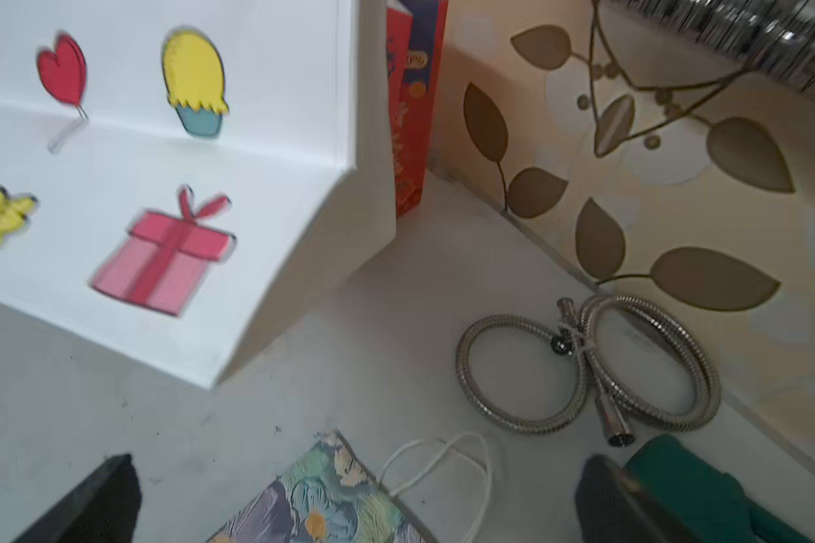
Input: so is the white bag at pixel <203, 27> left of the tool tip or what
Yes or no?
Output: yes
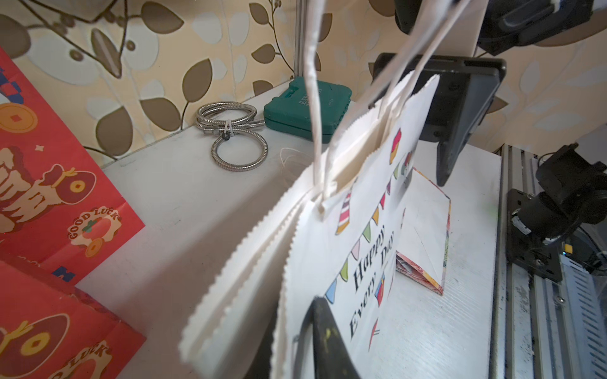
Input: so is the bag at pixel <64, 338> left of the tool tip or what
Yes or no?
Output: yes
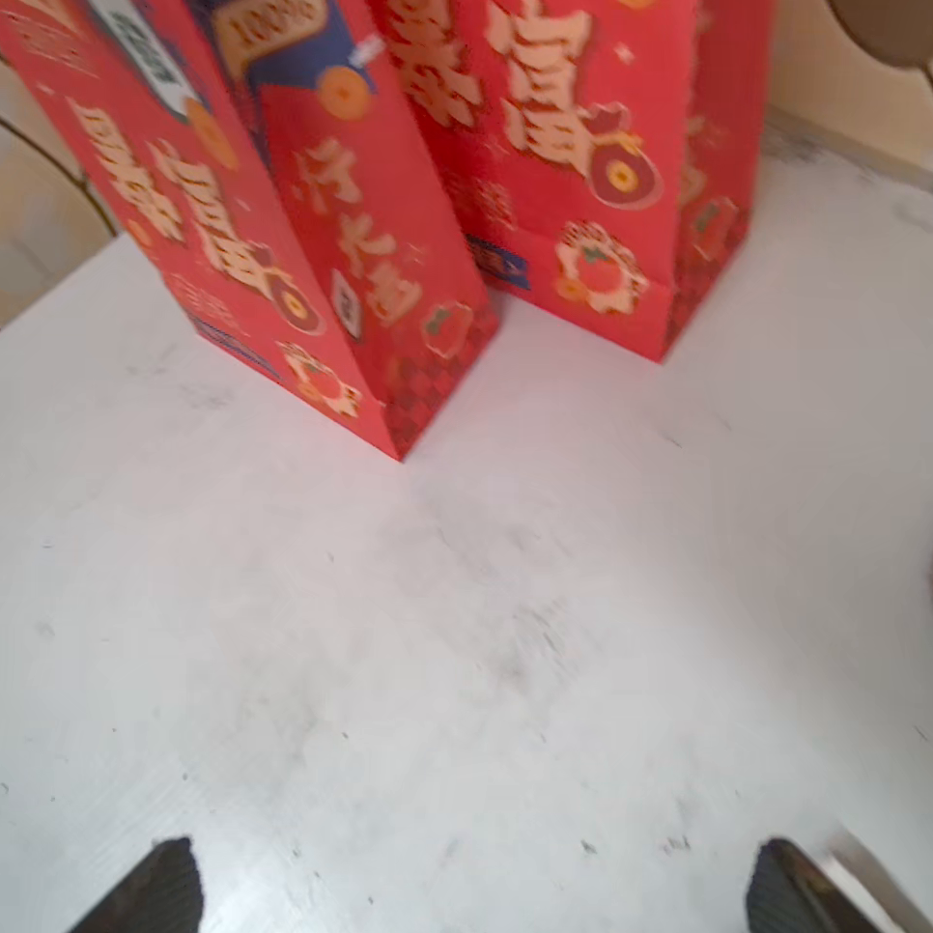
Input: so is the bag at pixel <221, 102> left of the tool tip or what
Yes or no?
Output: yes
